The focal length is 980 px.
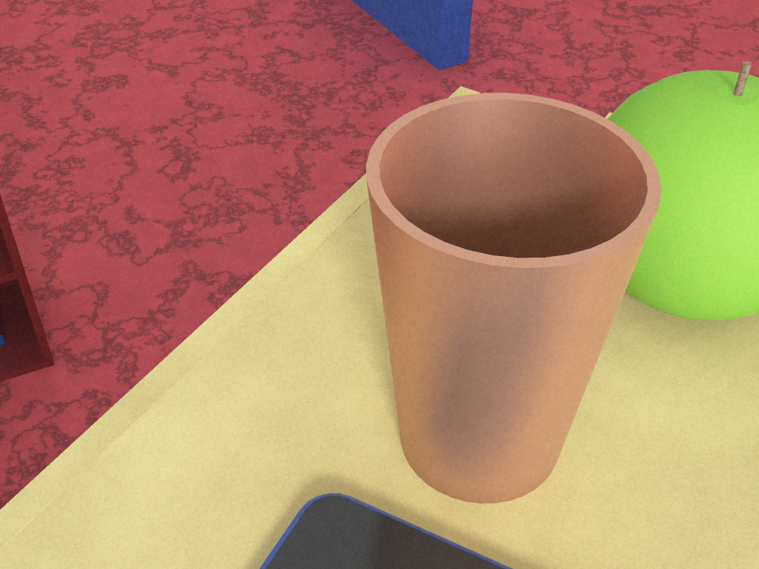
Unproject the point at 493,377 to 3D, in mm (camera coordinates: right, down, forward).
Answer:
(26, 21, 221)

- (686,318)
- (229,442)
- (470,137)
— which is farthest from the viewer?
(686,318)

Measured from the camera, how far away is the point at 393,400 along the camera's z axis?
0.956ft

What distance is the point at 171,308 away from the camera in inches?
75.18

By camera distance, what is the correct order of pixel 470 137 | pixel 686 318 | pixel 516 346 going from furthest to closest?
pixel 686 318
pixel 470 137
pixel 516 346

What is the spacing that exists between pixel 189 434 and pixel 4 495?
1449 mm

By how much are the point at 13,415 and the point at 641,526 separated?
5.324 ft

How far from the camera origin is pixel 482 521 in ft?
0.854

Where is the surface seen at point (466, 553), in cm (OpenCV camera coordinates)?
(2.2, 6.7, 24.4)

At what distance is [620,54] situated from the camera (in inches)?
104.33

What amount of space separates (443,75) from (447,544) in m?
2.403

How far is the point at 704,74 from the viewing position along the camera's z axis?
293mm

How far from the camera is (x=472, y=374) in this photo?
0.222 m

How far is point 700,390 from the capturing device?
0.968 ft

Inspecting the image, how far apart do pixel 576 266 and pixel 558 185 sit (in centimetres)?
5.7

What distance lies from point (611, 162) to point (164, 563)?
5.93 inches

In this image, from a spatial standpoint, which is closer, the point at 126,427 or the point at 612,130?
the point at 612,130

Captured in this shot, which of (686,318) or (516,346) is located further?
(686,318)

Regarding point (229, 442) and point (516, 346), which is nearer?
point (516, 346)

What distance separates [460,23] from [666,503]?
2373 millimetres

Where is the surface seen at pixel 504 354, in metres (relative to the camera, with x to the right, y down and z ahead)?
(0.028, 0.015, 0.215)

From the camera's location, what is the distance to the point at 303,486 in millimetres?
268

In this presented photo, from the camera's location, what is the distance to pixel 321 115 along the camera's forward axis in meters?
2.418
